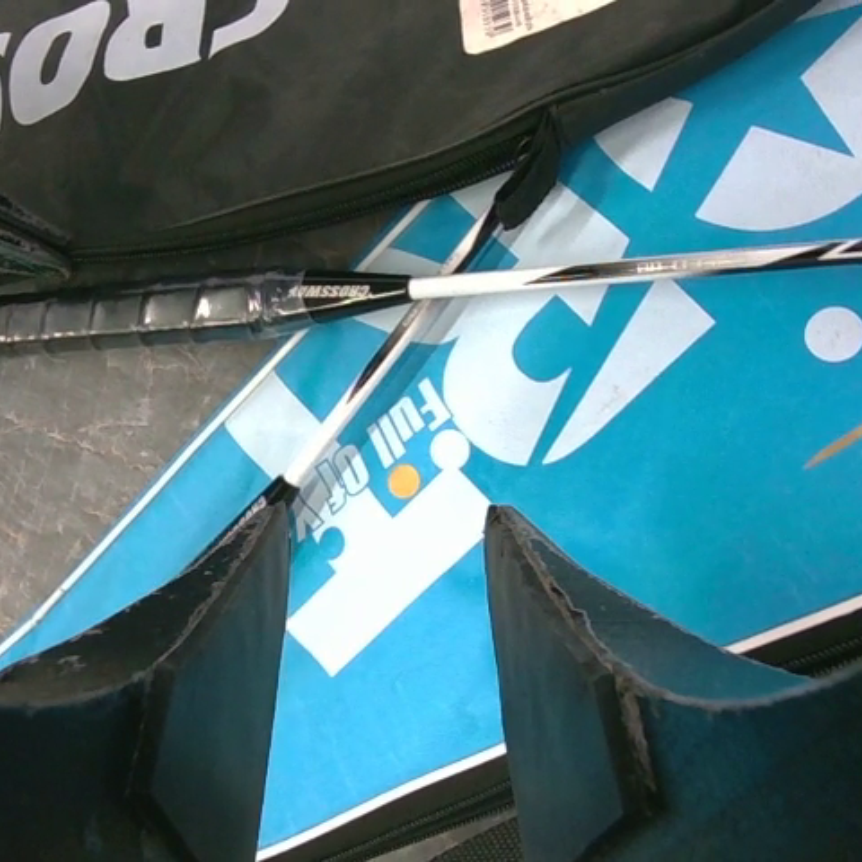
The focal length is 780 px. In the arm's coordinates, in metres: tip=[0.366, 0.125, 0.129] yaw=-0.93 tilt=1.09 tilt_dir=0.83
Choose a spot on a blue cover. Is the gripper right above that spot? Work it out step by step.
Blue cover: at (771, 439)
Where the gripper would land: (503, 539)
Offset right in the picture ≈ 0.080 m
Offset up in the picture ≈ 0.028 m
Picture right, in the arm's axes = (cos(yaw), sin(yaw)) = (cos(-0.93), sin(-0.93)) = (0.598, -0.802)
Picture up, in the arm's axes = (-sin(yaw), cos(yaw)) = (0.802, 0.598)
Move = offset right × picture right + offset up × picture up = 0.080 × (0.598, -0.802) + 0.028 × (0.802, 0.598) = (0.070, -0.047) m
Goal = tip + move = (0.366, 0.125) + (0.070, -0.047) = (0.436, 0.078) m
Distance to move = √(0.070² + (-0.047)²) = 0.084 m
Lined up (within 0.02 m)? 0.084 ≥ 0.02, so no
